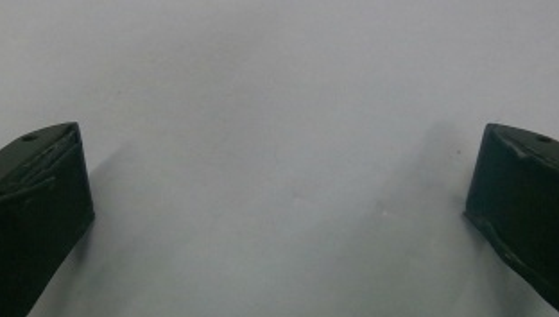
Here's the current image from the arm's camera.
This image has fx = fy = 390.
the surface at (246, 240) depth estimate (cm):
9
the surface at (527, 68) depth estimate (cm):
12
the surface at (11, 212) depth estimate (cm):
6
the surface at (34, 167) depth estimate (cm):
7
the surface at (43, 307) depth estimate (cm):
9
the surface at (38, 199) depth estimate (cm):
7
